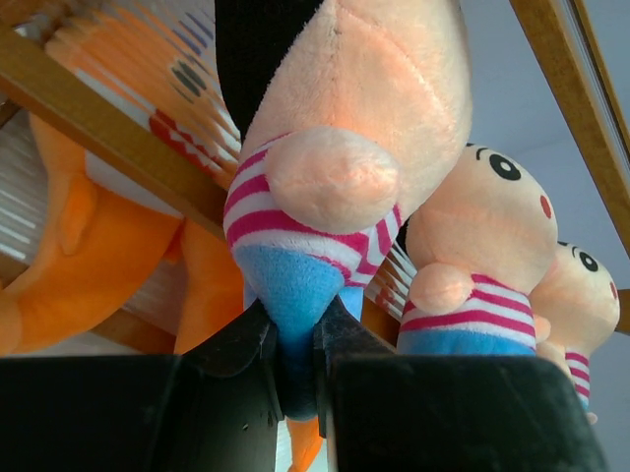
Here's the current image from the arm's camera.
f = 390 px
### At what distance from the camera does point <431, 227> appear in centimeters?
Approx. 22 centimetres

### Tell which is farther away: point <136, 402> or point <132, 317>.
Point <132, 317>

### What is the distance between the camera and point <276, 52> in centimeters?
Approx. 13 centimetres

